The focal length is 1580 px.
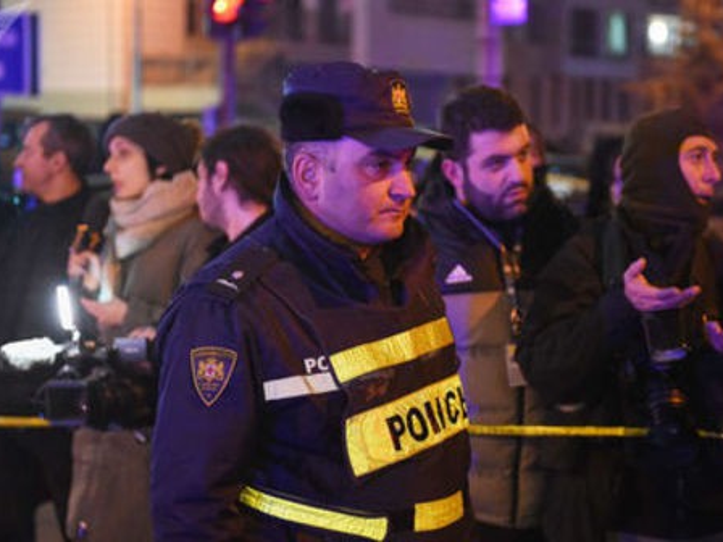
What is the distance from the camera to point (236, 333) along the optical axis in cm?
335

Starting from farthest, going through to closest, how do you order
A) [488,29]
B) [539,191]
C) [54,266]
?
[488,29] → [54,266] → [539,191]

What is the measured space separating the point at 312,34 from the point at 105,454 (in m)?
38.0

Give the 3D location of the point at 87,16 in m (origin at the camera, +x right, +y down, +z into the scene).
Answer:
(-6.93, -6.44, 40.43)

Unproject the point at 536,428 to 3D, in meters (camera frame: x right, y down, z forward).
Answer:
(0.57, 0.51, 5.14)

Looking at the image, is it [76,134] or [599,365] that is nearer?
[599,365]

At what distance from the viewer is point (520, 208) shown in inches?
213

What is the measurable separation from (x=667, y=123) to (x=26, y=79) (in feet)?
26.7

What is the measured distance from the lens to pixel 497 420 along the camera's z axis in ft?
17.1

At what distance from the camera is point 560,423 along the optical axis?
506 centimetres

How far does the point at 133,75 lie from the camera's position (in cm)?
4055

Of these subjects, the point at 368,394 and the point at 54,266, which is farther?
the point at 54,266

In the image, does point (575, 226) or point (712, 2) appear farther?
point (712, 2)

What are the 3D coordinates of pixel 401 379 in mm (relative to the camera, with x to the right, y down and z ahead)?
(88, 241, 3511)

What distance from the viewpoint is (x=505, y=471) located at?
515 cm

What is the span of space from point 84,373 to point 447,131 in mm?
1493

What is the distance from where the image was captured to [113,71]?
40.4 metres

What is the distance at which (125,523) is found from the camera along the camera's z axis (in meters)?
5.70

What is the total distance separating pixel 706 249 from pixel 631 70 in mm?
51526

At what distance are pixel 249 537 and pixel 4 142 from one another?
24.2 feet

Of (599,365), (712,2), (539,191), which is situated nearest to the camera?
(599,365)

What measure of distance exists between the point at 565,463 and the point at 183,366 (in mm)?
1987

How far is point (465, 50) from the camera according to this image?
48.2m
